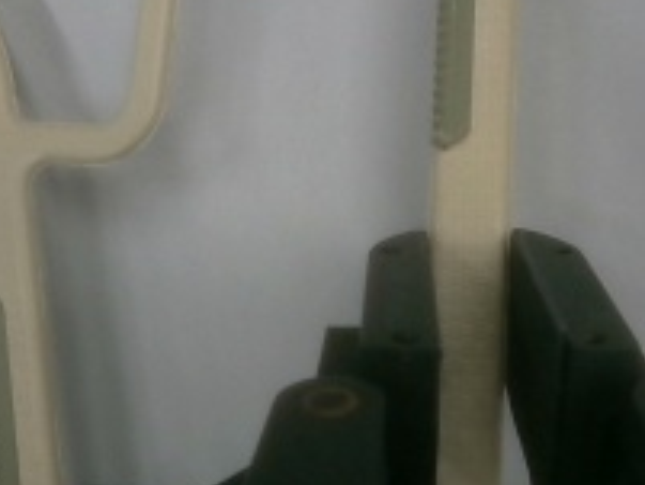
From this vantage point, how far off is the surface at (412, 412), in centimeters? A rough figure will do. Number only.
7

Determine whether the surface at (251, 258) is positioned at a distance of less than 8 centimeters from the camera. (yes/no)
no

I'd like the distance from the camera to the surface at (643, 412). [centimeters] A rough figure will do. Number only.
6

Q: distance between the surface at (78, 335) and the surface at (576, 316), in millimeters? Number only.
92

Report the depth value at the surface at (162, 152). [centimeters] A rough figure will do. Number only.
13

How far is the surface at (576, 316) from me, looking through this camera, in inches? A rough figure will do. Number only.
3

